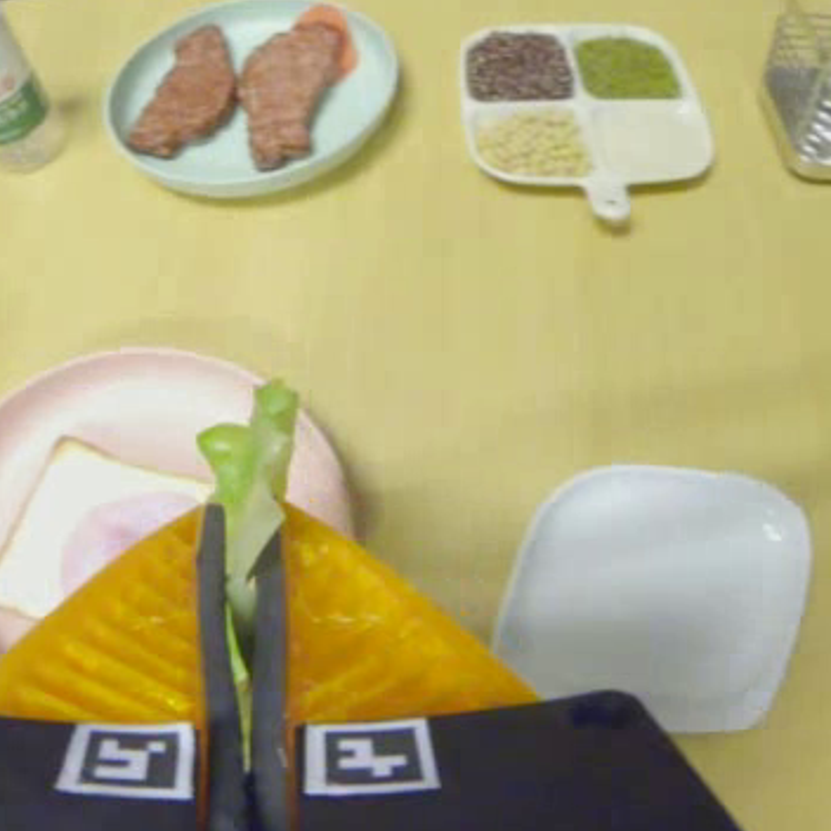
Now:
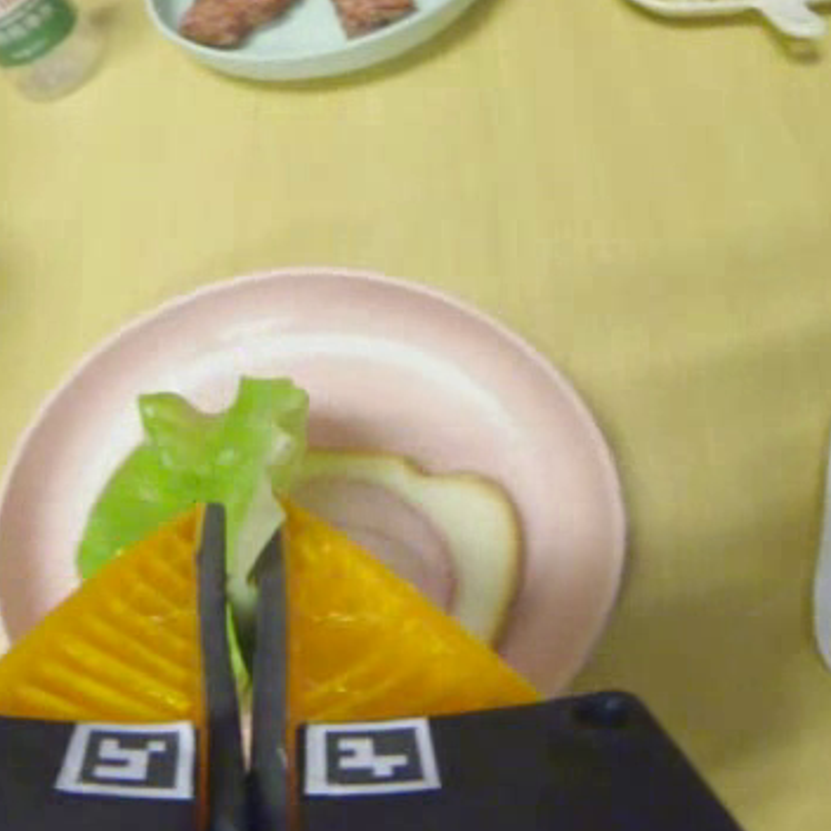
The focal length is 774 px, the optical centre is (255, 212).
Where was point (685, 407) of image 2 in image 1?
[425, 486]
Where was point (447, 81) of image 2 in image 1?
[321, 214]
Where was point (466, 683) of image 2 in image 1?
on the gripper
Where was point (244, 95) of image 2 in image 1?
[166, 201]
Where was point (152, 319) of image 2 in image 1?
[69, 367]
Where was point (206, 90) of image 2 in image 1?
[138, 190]
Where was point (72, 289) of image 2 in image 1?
[11, 334]
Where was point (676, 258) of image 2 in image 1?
[450, 378]
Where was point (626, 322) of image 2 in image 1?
[398, 419]
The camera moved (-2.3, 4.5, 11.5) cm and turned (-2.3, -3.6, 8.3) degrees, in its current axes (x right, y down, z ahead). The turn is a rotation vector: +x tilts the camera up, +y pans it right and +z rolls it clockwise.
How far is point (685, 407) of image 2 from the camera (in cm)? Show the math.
Match in image 1: (425, 486)
Lens distortion: too large to triangulate
Depth ≈ 22.6 cm
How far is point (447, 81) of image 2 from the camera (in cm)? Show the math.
Match in image 1: (321, 214)
Lens distortion: too large to triangulate
Depth ≈ 36.0 cm
